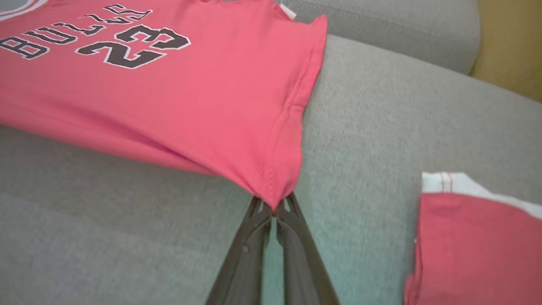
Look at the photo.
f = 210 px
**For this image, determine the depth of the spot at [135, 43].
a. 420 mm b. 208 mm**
b

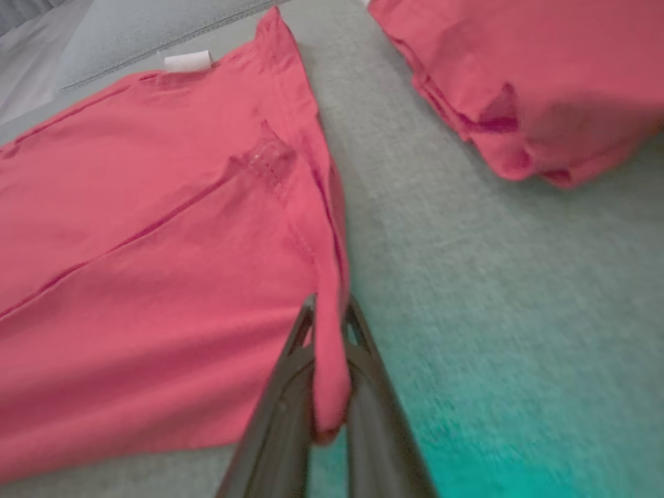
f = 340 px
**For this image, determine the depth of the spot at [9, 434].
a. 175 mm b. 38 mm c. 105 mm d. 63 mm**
c

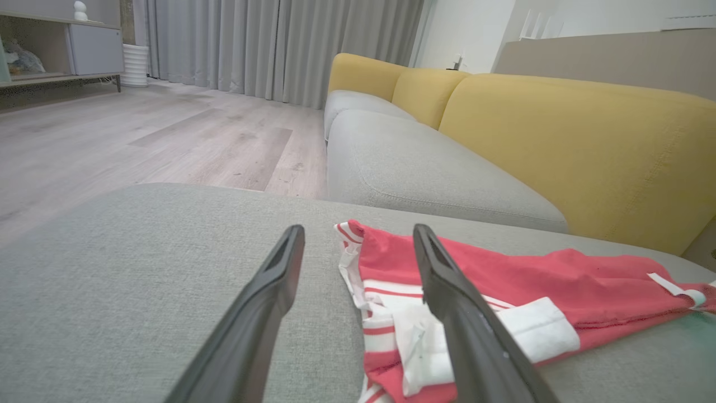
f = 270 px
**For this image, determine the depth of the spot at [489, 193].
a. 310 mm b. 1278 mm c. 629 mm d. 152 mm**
c

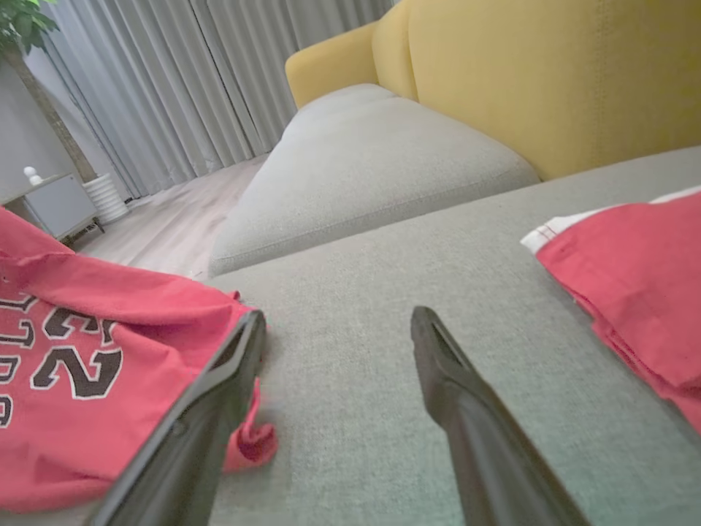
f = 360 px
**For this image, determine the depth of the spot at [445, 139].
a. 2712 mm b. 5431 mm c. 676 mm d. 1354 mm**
c

